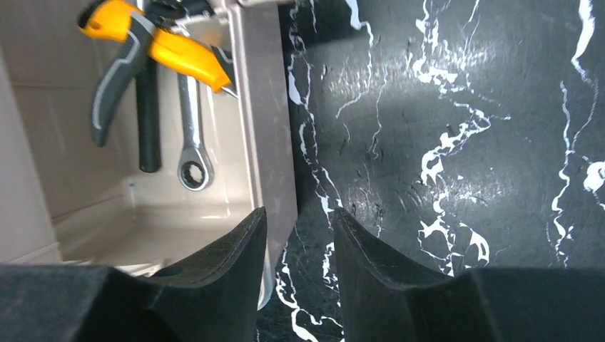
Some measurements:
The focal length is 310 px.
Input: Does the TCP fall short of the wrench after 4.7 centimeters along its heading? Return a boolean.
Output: true
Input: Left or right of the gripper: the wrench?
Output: left
